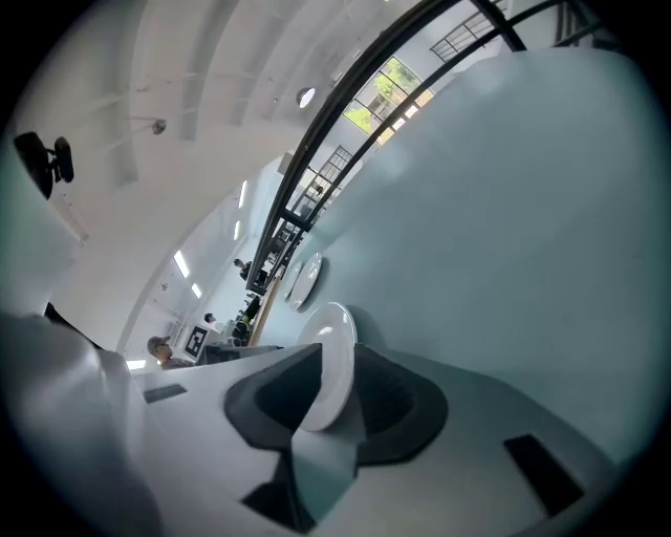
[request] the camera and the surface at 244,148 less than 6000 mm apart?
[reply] Yes
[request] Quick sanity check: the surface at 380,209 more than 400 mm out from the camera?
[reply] No
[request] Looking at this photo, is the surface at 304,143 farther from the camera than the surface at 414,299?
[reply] Yes
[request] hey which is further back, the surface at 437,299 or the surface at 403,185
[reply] The surface at 403,185
